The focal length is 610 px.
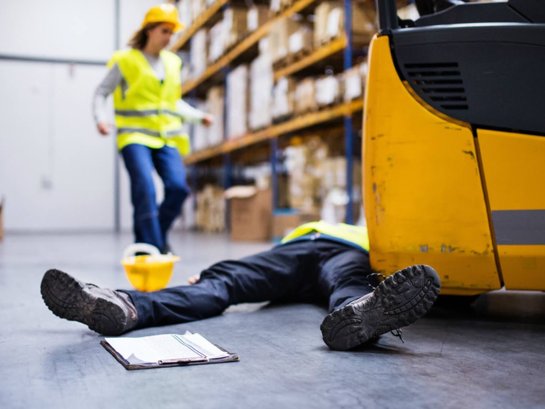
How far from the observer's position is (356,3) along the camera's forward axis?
569 cm

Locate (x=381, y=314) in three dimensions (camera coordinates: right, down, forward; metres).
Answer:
(0.29, 0.29, 1.63)

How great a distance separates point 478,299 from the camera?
9.09 feet

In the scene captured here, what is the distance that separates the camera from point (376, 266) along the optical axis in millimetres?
2105

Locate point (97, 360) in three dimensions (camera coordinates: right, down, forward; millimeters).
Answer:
(-466, 415, 1628)

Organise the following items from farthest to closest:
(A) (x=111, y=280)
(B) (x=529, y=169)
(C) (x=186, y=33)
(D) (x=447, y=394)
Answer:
(C) (x=186, y=33)
(A) (x=111, y=280)
(B) (x=529, y=169)
(D) (x=447, y=394)

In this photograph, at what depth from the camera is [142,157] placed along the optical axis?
398 centimetres

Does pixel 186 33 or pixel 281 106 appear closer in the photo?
pixel 281 106

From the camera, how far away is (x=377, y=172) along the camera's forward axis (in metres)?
2.04

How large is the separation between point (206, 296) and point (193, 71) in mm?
8775

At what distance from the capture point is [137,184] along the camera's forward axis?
12.8ft

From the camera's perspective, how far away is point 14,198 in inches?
481

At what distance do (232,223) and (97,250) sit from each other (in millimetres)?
1757

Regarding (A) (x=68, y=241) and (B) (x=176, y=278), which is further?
(A) (x=68, y=241)

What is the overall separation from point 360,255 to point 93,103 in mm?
2563

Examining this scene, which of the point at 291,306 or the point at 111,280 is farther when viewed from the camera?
the point at 111,280

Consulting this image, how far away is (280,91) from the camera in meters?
6.97

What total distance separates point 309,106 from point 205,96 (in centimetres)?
604

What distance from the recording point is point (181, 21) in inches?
430

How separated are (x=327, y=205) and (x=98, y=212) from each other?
782 centimetres

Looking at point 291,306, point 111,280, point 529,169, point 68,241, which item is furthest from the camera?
point 68,241

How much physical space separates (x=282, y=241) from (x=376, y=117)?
75 cm

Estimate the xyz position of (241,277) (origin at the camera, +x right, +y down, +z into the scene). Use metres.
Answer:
(-0.12, 0.27, 2.30)
